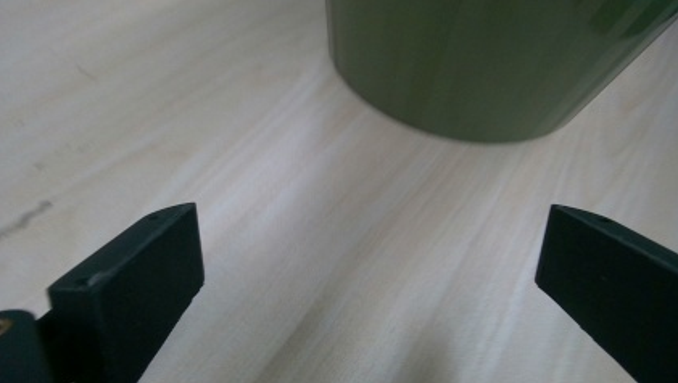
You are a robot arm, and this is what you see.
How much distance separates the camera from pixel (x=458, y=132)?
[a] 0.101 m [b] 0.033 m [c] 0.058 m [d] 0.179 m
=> d
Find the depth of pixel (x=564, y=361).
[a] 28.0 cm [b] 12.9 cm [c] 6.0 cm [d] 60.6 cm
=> b
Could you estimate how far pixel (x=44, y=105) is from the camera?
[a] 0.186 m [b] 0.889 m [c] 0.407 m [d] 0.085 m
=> a
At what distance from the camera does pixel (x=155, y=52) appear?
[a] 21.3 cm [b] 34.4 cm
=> a
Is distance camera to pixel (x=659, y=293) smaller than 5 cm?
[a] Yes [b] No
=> b
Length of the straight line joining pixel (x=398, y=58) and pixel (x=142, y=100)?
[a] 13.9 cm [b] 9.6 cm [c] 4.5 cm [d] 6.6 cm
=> a
